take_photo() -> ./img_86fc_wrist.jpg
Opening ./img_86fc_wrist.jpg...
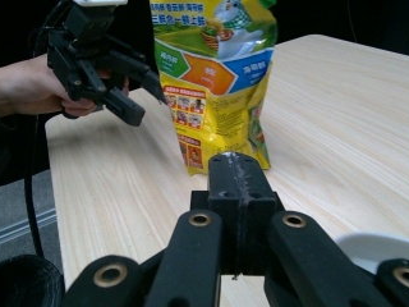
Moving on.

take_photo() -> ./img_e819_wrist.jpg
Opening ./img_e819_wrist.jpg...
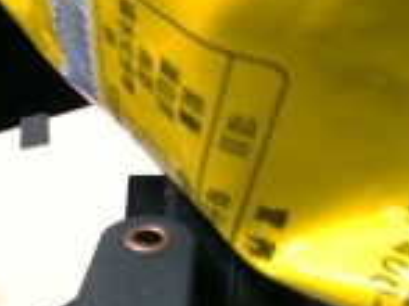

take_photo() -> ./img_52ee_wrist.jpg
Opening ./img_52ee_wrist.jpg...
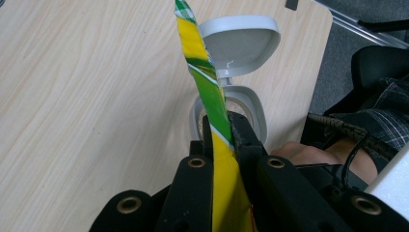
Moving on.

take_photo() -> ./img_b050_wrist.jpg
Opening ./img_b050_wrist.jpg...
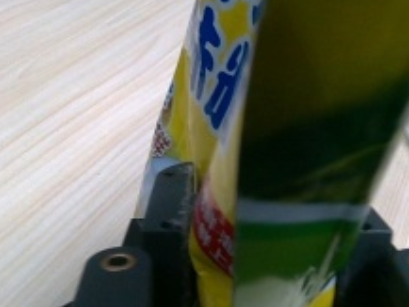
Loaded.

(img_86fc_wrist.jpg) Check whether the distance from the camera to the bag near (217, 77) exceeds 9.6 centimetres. yes
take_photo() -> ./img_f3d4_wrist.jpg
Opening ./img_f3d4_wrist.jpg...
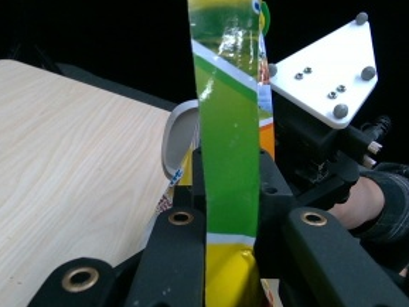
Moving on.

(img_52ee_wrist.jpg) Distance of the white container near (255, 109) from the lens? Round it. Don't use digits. twenty-three centimetres
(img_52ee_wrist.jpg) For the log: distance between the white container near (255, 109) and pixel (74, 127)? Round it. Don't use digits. twenty-four centimetres
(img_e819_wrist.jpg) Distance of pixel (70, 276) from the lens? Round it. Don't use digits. thirty-one centimetres
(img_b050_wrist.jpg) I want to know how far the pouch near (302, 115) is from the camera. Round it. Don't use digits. five centimetres
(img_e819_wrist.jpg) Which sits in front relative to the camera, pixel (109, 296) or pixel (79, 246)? pixel (109, 296)
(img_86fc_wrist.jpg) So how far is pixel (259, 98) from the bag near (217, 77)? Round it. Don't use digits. five centimetres
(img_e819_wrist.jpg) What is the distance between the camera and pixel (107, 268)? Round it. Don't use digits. seven centimetres
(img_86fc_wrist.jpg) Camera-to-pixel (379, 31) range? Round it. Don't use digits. one hundred twenty-six centimetres
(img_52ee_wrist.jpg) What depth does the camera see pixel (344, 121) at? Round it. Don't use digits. twenty-three centimetres
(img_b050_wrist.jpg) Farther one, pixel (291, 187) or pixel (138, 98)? pixel (138, 98)
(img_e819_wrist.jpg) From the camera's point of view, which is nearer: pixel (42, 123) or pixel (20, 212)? pixel (20, 212)
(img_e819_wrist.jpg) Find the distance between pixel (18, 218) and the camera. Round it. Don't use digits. thirty-six centimetres
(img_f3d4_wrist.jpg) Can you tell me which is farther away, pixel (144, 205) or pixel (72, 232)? pixel (144, 205)
